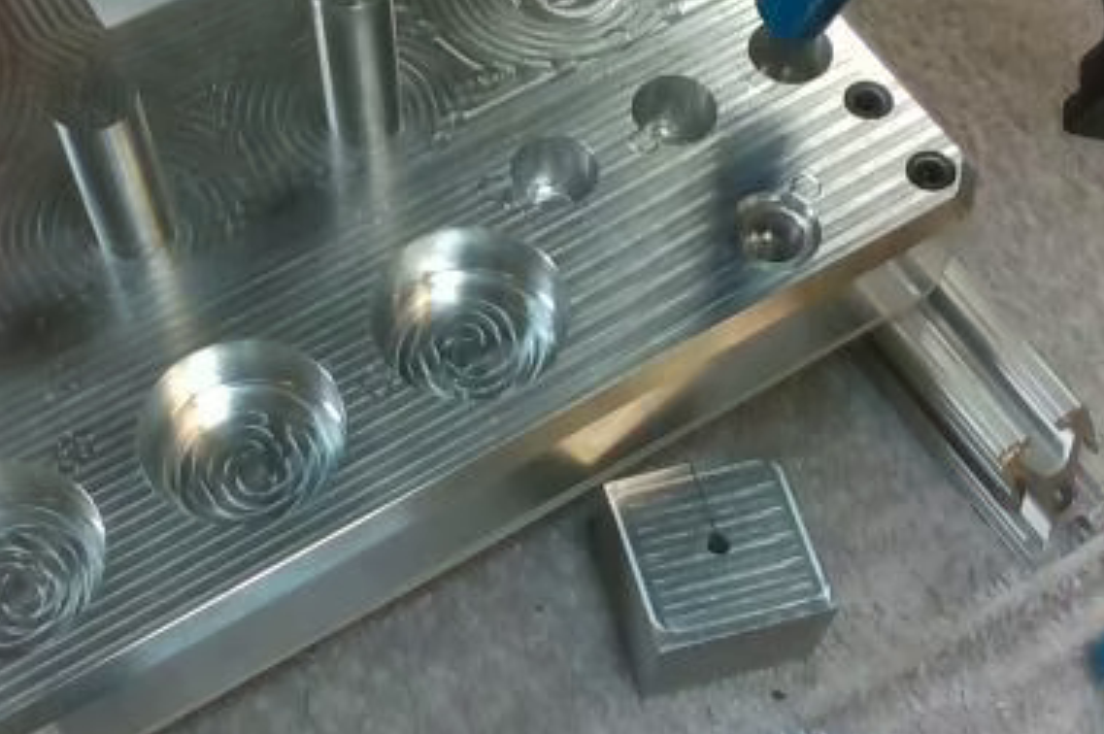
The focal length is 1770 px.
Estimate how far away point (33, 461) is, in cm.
34.4
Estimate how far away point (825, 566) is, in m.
0.40
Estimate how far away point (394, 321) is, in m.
0.36
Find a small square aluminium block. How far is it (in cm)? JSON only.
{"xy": [715, 572], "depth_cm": 36.5}
